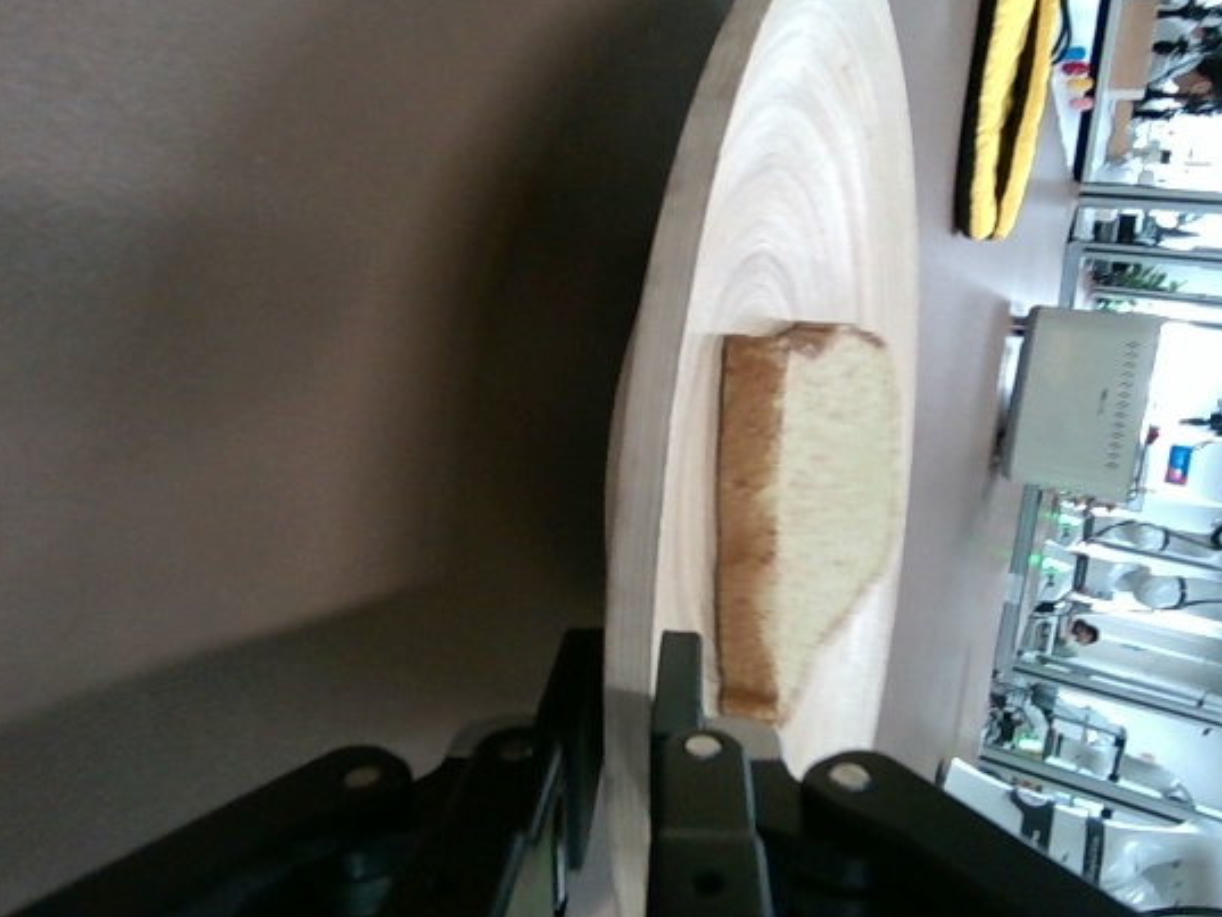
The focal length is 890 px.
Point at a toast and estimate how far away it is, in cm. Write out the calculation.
Pixel: (827, 513)
Edge pixels: (805, 688), (812, 327)
Size in pixels = sqrt((812 - 805)**2 + (688 - 327)**2) = 361 px
Physical size ~ 11.6 cm
Distance from the camera = focal length * physical size / size in pixels = 890 * 11.6 / 361 = 28.6 cm
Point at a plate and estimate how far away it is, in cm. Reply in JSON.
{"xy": [793, 171], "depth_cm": 27.2}
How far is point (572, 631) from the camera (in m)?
0.16
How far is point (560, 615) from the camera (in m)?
0.24
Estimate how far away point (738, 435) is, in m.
0.25
